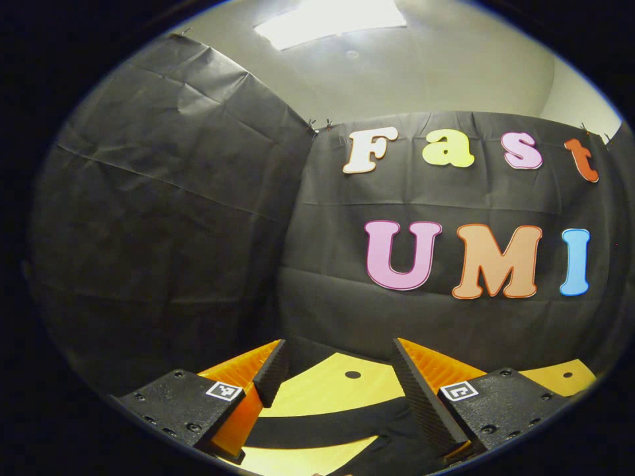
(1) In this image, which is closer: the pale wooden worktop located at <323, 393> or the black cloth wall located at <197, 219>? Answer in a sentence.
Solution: The pale wooden worktop is the nearer one.
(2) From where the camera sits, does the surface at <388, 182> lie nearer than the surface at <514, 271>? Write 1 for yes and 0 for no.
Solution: 0
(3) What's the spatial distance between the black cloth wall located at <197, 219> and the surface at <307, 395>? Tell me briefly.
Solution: Around 672 mm.
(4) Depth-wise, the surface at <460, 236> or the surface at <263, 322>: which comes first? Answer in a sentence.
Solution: The surface at <460, 236> is the nearer one.
